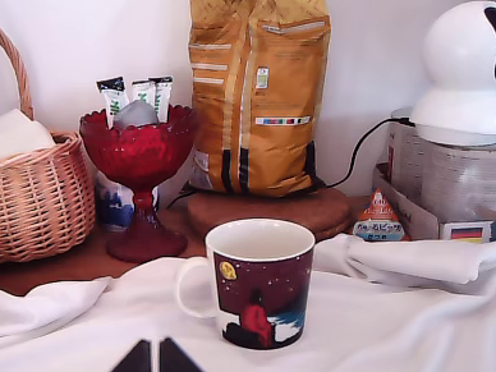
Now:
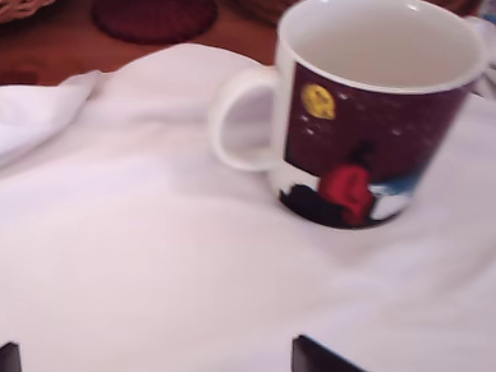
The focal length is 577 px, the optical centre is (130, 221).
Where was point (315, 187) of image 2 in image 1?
[238, 322]
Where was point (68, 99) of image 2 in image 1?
[92, 289]
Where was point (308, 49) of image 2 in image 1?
[227, 249]
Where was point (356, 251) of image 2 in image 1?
[267, 358]
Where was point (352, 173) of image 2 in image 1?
[255, 310]
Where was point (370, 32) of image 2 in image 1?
[262, 239]
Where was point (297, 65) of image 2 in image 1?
[214, 254]
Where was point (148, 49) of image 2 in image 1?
[141, 263]
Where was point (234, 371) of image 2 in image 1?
out of view
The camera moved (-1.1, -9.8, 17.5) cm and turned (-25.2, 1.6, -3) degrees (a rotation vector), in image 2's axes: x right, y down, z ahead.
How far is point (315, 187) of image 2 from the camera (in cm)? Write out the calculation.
Match in image 1: (238, 322)
Lens distortion: small
Corrected for the turn = (238, 322) rotated by (25.2, -1.6, 3) degrees = (224, 69)
Parallax in y = 69 - 187 = -118 px
Pixels from centre = 69 - 221 = -152 px
Depth = (focal length * move down - pixels from centre * move ahead) / parallax = (577 * (-9.8) - (-152) * 17.5) / (-118) = (-5654.6 - (-2660)) / (-118) = -2994.6 / (-118) = 25.4 cm
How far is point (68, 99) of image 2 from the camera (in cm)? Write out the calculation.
Match in image 1: (92, 289)
Lens distortion: small
Corrected for the turn = (92, 289) rotated by (25.2, -1.6, 3) degrees = (77, 25)
Parallax in y = 25 - 99 = -74 px
Pixels from centre = 25 - 221 = -196 px
Depth = (focal length * move down - pixels from centre * move ahead) / parallax = (577 * (-9.8) - (-196) * 17.5) / (-74) = (-5654.6 - (-3430)) / (-74) = -2224.6 / (-74) = 30.1 cm
